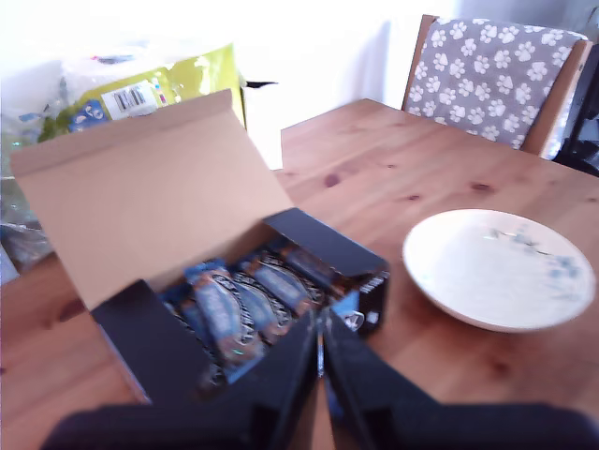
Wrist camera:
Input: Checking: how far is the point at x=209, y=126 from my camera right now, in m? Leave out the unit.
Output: 0.47
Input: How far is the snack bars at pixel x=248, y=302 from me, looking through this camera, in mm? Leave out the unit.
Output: 341
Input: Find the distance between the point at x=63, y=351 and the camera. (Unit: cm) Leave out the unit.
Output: 41
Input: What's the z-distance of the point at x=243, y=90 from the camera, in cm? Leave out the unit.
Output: 66
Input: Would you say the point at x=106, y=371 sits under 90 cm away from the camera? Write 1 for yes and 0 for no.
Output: 1
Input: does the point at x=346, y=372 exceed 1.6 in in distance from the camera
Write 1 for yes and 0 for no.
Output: 1
